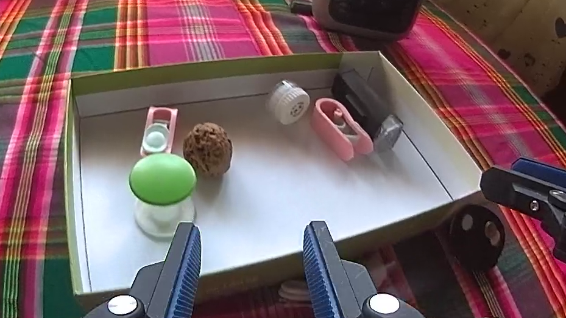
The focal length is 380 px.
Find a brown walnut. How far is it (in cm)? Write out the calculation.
Pixel: (209, 148)
Opposite edges: (205, 178), (209, 122)
Span in pixels = √((209 − 205)² + (178 − 122)²) = 56 px
Physical span ≈ 3.2 cm
Depth = focal length × physical span / span in pixels = 380 × 3.2 / 56 = 21.7 cm
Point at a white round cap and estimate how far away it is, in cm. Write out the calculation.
Pixel: (289, 101)
Opposite edges: (277, 120), (299, 87)
Span in pixels = √((299 − 277)² + (120 − 87)²) = 40 px
Physical span ≈ 2.7 cm
Depth = focal length × physical span / span in pixels = 380 × 2.7 / 40 = 25.6 cm
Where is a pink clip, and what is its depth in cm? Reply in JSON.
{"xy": [159, 130], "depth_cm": 21.5}
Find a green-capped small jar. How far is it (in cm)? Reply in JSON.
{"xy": [162, 193], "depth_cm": 17.4}
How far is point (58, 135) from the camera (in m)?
0.231
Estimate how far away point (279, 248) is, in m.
0.197
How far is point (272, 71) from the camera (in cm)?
27.3
